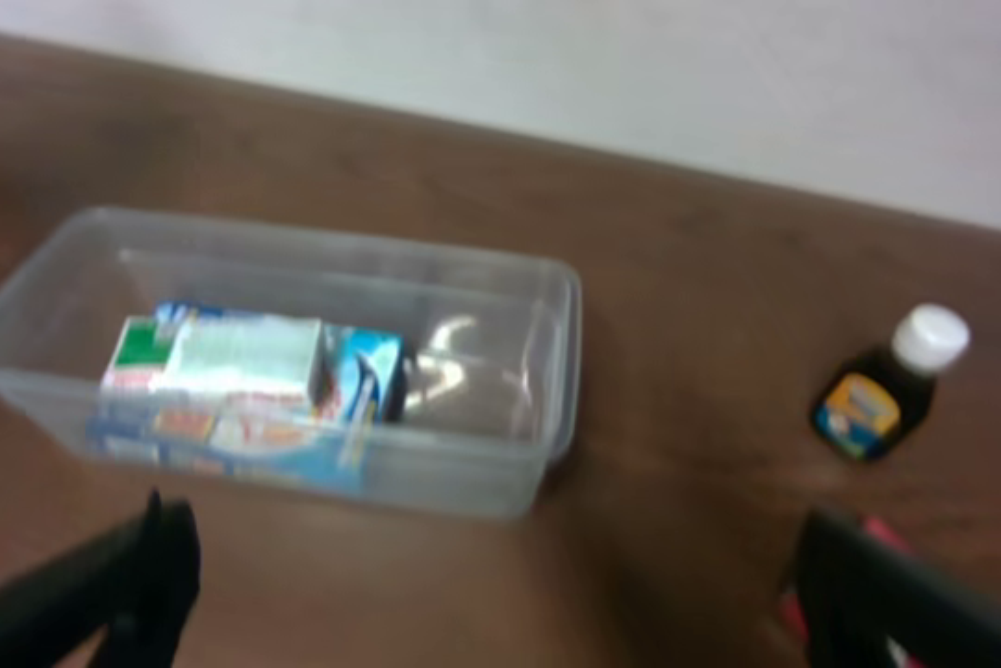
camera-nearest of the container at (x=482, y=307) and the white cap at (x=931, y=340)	white cap
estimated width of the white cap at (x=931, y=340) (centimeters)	3.6
